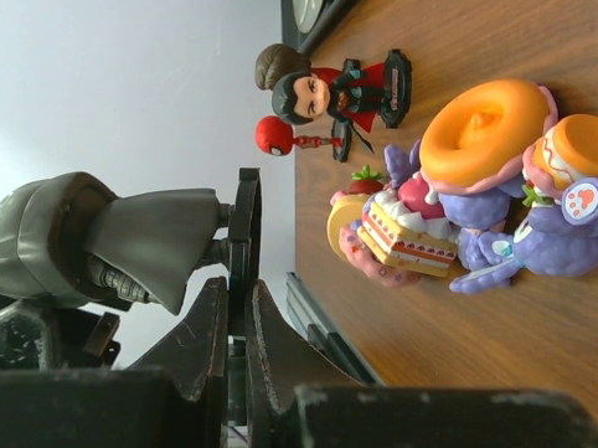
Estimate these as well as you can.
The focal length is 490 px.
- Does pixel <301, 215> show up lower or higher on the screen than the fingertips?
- higher
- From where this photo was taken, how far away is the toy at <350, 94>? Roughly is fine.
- ~37 centimeters
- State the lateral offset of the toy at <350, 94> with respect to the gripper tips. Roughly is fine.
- right by 8 centimeters
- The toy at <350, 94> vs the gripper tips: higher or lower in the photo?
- higher
